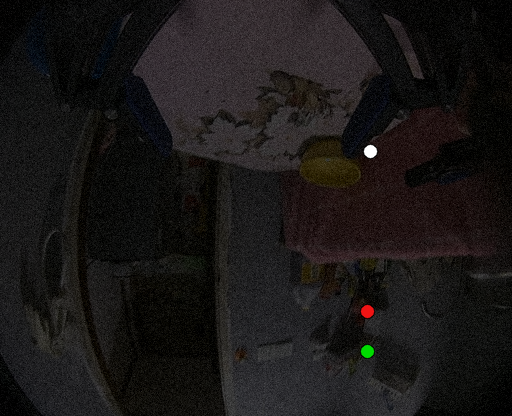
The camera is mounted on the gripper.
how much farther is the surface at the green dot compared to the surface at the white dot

0.415 m.

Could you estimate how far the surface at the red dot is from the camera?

0.797 m.

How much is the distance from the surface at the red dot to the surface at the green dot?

0.291 m.

